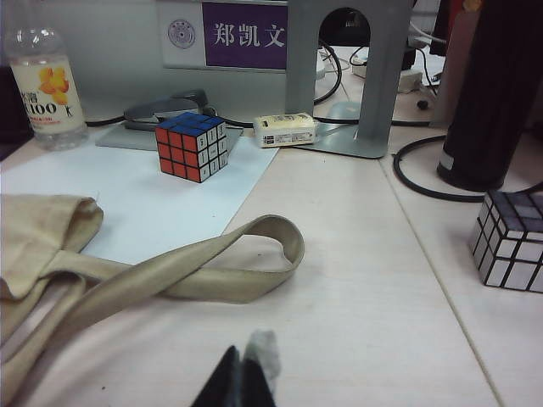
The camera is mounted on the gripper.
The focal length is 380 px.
Input: Is the strap located at (213, 271) less than 20 inches from the camera?
Output: yep
Input: Is the spot at (450, 101) less than 10 inches from the camera?
Output: nope
Input: Is the spot at (280, 74) less than 9.8 inches from the camera?
Output: nope
Input: Is the spot at (52, 29) less than 8 inches from the camera?
Output: nope
